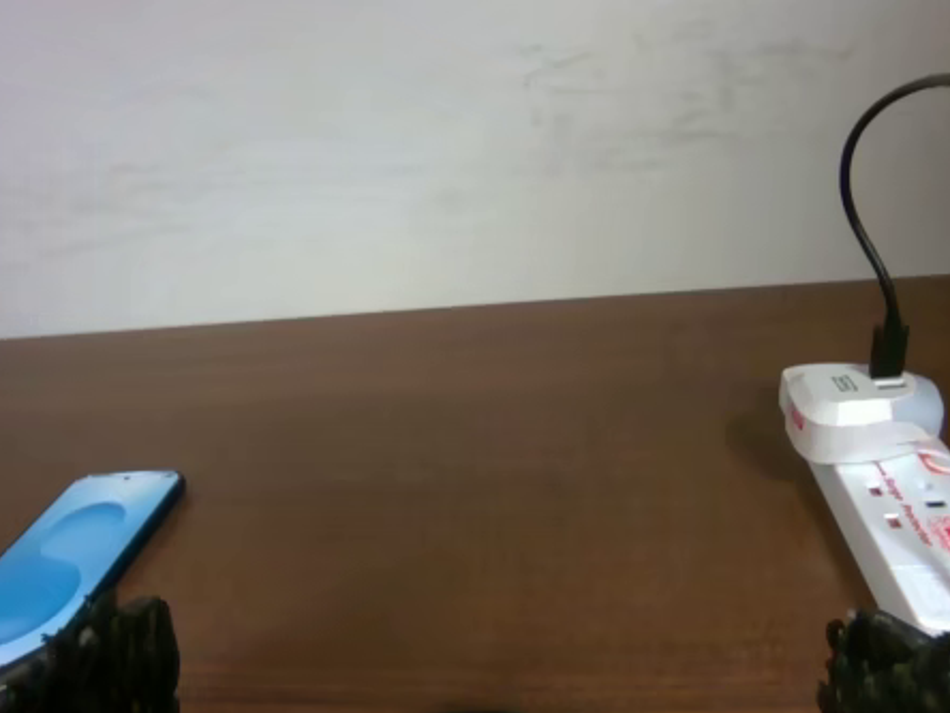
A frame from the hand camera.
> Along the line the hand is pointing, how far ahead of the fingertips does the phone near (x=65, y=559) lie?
220 millimetres
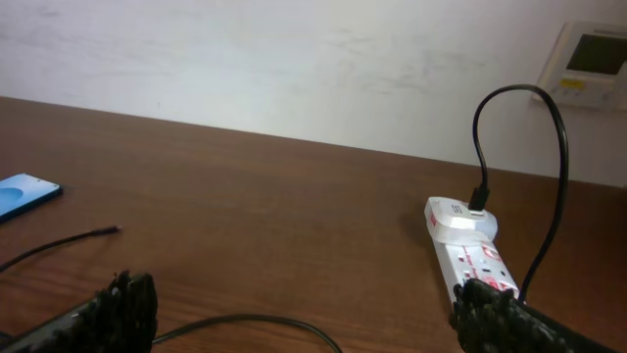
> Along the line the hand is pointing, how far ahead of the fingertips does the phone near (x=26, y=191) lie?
263 millimetres
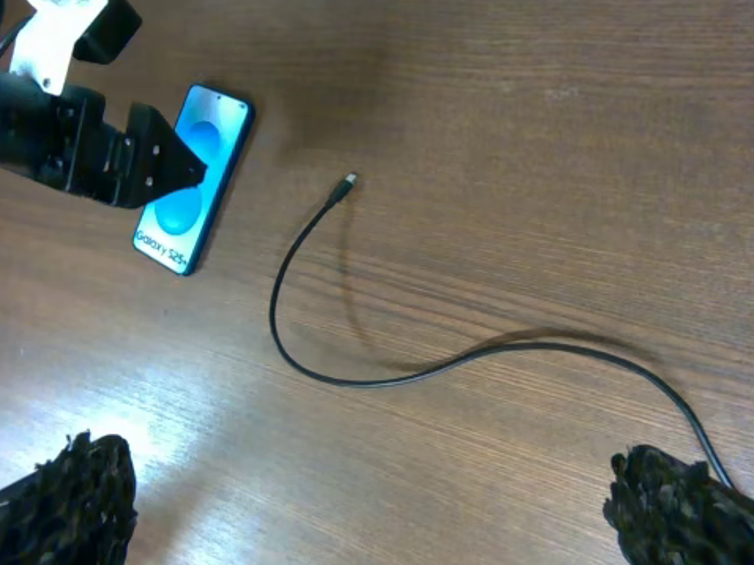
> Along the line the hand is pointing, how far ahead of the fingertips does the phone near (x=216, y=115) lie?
384 millimetres
